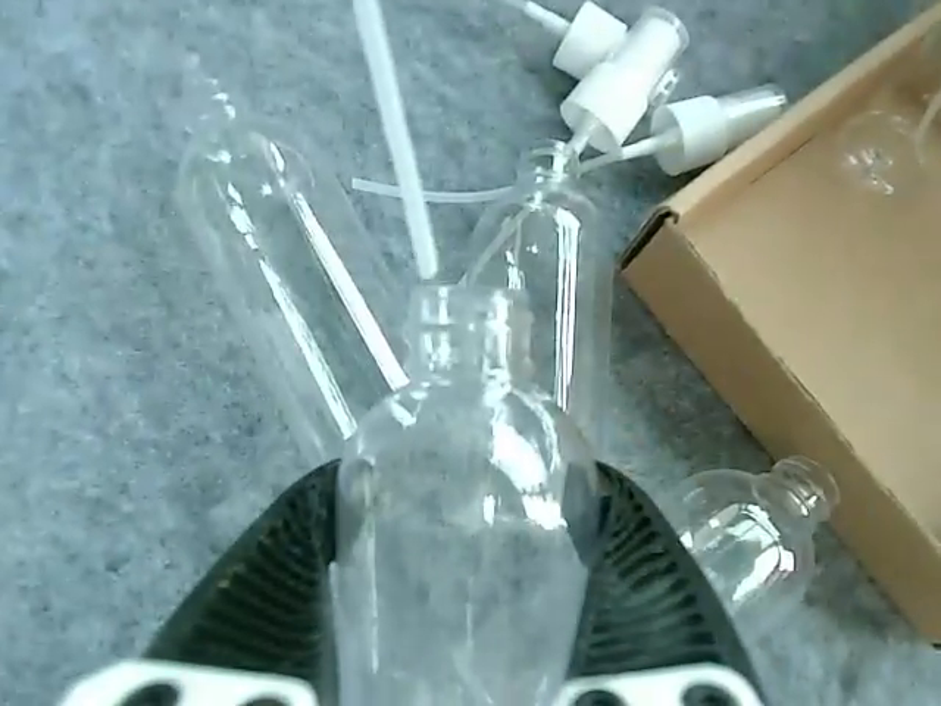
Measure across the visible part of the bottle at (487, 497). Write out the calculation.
Physical span ≈ 4.5 cm
Edges: (336, 491), (601, 503)
Span in the image = √((601 - 336)² + (503 - 491)²) = 265 px
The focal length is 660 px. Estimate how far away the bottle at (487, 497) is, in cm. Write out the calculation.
Depth = focal length · physical span / span in the image = 660 · 4.5 / 265 = 11.2 cm
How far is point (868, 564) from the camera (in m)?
0.20
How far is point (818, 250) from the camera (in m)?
0.23
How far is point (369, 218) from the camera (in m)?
0.21
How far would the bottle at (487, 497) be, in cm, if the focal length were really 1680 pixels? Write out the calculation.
Depth = focal length · physical span / span in the image = 1680 · 4.5 / 265 = 28.5 cm
